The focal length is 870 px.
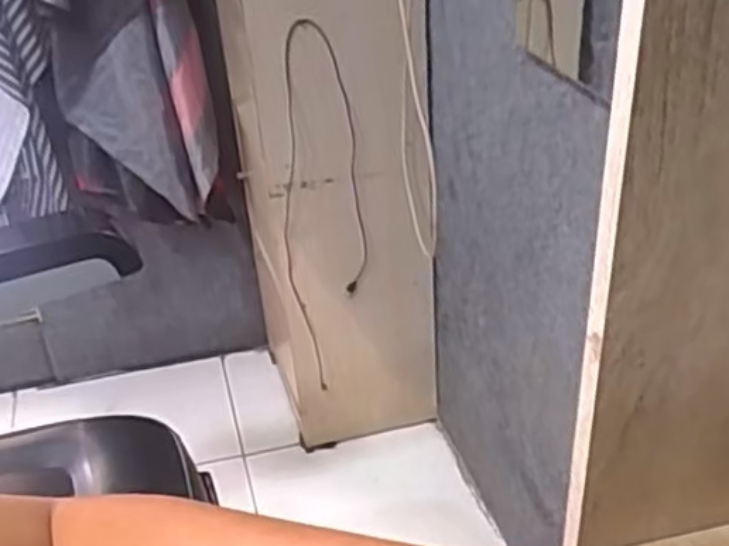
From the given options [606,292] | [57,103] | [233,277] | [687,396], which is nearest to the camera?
[606,292]

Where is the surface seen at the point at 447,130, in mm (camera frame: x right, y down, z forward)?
(130, -221, 1424)

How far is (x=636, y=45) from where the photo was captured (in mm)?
281

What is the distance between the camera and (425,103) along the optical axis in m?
1.497

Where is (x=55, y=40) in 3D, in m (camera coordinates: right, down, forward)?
(-0.512, -0.380, 1.484)

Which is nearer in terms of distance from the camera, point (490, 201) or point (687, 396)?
point (687, 396)

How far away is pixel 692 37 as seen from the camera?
0.921 feet

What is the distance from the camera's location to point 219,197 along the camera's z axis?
70.60 inches

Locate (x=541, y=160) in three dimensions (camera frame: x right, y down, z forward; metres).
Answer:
(0.227, -0.141, 1.156)

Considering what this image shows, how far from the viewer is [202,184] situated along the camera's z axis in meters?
1.722

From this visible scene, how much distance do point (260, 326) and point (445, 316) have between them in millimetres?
542

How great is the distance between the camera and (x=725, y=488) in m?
0.394

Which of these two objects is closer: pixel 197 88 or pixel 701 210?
pixel 701 210

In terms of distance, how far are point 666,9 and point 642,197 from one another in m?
0.061

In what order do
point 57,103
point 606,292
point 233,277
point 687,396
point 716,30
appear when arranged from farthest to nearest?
point 233,277
point 57,103
point 687,396
point 606,292
point 716,30

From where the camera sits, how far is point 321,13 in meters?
1.457

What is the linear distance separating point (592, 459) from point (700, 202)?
0.381 feet

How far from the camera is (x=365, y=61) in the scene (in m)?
1.502

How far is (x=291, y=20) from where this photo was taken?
1450mm

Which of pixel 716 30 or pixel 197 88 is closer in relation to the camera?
pixel 716 30

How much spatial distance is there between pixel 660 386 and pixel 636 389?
1.2cm

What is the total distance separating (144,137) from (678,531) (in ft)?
4.621

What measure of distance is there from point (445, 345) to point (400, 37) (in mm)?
567
